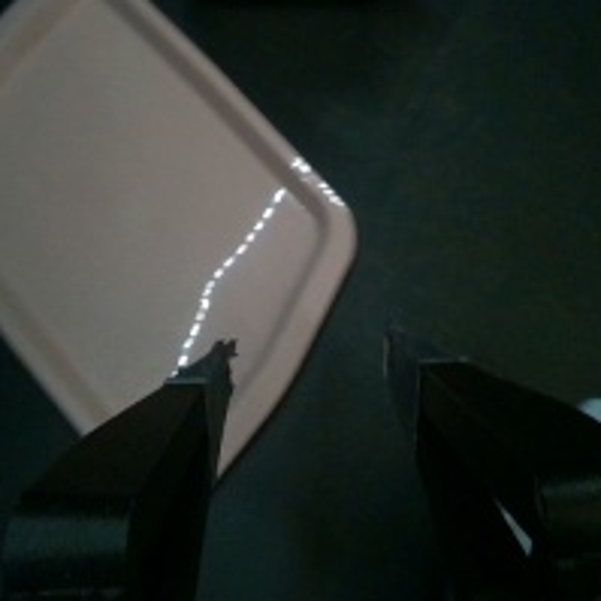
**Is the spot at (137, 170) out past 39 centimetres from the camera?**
No

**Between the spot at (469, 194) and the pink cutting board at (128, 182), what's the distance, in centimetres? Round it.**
My estimate is 17 centimetres.

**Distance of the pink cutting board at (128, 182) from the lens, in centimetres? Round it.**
I'd say 23 centimetres.

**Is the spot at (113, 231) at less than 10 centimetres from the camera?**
No

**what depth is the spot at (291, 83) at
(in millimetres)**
Estimated at 240 millimetres.

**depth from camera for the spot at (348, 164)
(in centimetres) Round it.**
It's about 23 centimetres away.

